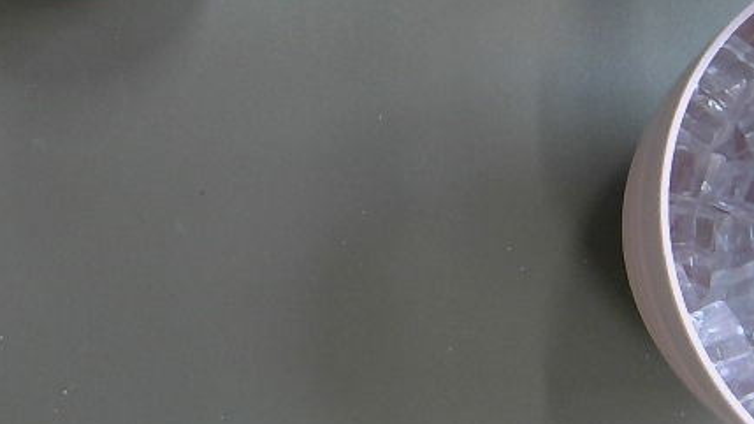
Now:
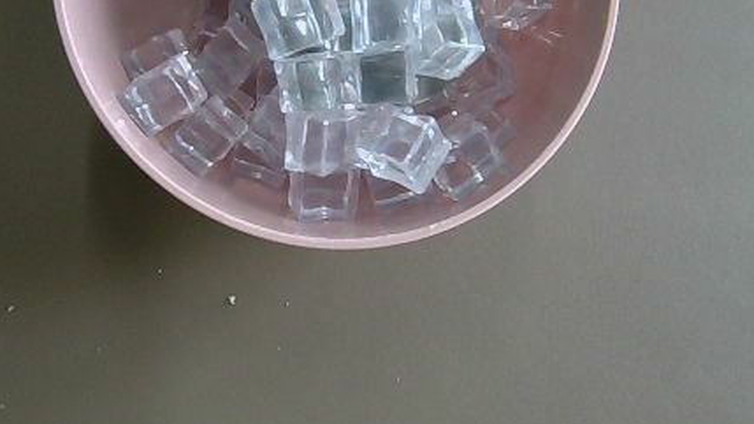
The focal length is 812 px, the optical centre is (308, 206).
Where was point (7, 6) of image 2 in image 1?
[455, 226]
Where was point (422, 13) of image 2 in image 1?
out of view
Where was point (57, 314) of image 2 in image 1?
out of view
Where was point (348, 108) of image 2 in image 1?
out of view
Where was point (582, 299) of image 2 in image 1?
out of view
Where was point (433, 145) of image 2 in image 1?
out of view
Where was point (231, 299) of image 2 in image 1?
out of view
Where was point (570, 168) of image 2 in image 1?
out of view
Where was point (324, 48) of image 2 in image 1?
out of view
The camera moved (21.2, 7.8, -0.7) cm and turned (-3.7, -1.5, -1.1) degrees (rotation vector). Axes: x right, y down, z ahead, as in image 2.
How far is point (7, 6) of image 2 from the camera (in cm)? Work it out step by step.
Match in image 1: (455, 226)
Lens distortion: small
Corrected for the turn = (455, 226) rotated by (3.7, 1.5, 1.1) degrees = (477, 177)
Disparity in x = 477 - 7 = 470 px
Pixels from centre = 477 - 308 = 169 px
Depth = (focal length · move right - pixels from centre · move ahead) / disparity = (812 · 21.2 - 169 · (-0.7)) / 470 = (17214.4 - (-118.3)) / 470 = 17332.7 / 470 = 36.9 cm
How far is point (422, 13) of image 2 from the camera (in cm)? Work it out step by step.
Match in image 1: out of view, so can't triangulate
Depth ≈ 28.6 cm
